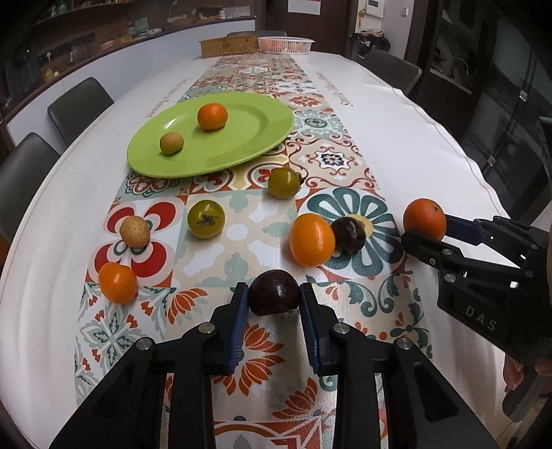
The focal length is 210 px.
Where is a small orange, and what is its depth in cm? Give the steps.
Position in the image: (311, 234)
Endpoints: (312, 213), (312, 266)
Size in the image = 266 - 213 = 53 px
Physical size ≈ 3.6 cm
Depth = focal length * physical size / size in the image = 210 * 3.6 / 53 = 14.3 cm
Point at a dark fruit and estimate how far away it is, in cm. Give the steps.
Position in the image: (275, 292)
Endpoints: (269, 270), (276, 313)
Size in the image = sqrt((276 - 269)^2 + (313 - 270)^2) = 44 px
Physical size ≈ 2.4 cm
Depth = focal length * physical size / size in the image = 210 * 2.4 / 44 = 11.5 cm
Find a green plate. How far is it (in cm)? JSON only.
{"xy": [259, 122], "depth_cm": 25.0}
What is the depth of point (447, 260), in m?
0.093
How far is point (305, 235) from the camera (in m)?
0.133
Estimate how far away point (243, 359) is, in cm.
11.4
